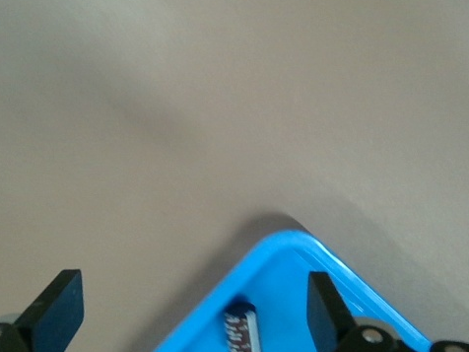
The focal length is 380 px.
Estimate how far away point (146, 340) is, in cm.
35.6
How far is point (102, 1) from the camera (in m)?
0.331
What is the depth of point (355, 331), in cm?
10.7
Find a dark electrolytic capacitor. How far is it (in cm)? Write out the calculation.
Location: (240, 316)
Endpoints: (227, 337), (258, 333)
Apparent size = √((258 - 227)² + (337 - 333)²) = 31 px
True size ≈ 2.7 cm
Depth = focal length · true size / apparent size = 380 · 2.7 / 31 = 33.1 cm
